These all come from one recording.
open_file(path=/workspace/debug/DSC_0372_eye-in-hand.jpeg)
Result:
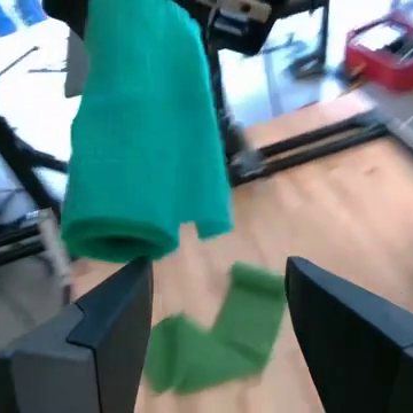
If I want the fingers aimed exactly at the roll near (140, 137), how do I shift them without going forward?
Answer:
2.5 centimeters to the left / 3.6 centimeters up.
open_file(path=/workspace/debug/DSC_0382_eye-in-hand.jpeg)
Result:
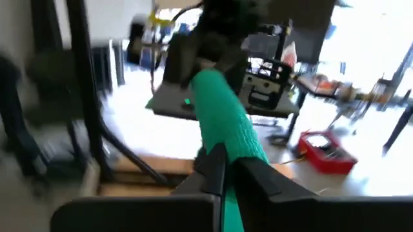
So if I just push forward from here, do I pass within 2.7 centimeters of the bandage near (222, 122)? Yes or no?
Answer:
Yes.
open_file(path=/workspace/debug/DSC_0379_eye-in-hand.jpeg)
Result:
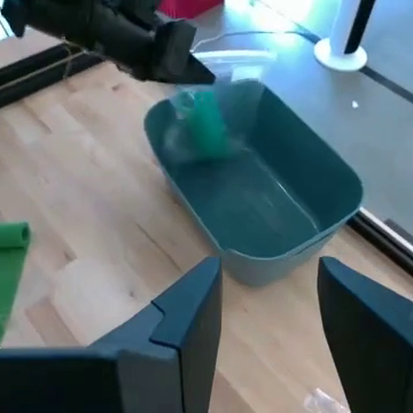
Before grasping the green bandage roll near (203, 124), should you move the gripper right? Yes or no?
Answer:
No.
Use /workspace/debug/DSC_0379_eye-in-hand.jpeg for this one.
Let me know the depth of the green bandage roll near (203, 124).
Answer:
53.0 centimeters.
